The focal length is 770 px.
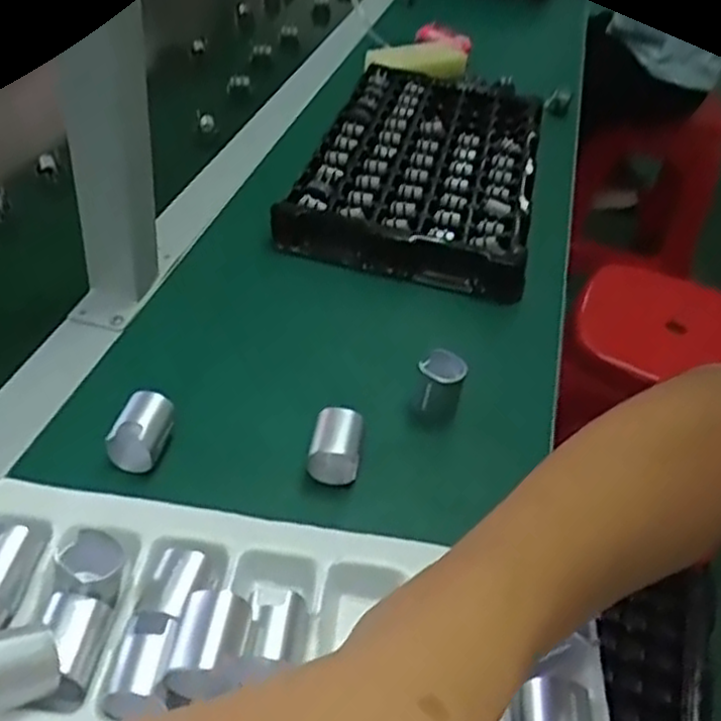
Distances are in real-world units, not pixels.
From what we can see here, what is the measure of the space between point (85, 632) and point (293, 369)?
0.24 m

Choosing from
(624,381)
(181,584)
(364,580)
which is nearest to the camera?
(181,584)

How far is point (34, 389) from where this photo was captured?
1.589 feet

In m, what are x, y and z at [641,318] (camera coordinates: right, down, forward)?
(0.426, -0.063, 1.164)

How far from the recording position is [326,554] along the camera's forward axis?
0.39 m

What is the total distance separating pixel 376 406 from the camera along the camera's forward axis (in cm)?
51.6

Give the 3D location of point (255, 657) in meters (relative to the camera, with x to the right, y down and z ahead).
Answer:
(-0.045, 0.128, 0.330)

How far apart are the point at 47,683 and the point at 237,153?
55.9cm

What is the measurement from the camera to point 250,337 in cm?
53.8

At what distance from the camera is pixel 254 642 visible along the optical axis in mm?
338

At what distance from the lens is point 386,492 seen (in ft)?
1.46

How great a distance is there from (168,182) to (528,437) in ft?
1.36

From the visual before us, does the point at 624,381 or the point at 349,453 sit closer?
the point at 349,453

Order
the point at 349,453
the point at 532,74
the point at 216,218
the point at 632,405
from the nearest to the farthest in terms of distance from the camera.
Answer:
the point at 632,405
the point at 349,453
the point at 216,218
the point at 532,74

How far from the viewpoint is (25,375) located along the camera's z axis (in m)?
0.49

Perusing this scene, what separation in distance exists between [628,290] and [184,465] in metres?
0.91

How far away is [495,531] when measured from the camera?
0.876 feet

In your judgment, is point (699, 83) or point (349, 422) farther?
point (699, 83)

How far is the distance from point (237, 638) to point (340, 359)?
0.796 feet

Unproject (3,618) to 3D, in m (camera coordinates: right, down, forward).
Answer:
(-0.159, 0.115, 0.343)

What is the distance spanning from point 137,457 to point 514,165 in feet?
1.60

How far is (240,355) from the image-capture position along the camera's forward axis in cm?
53.3

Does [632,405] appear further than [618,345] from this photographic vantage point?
No
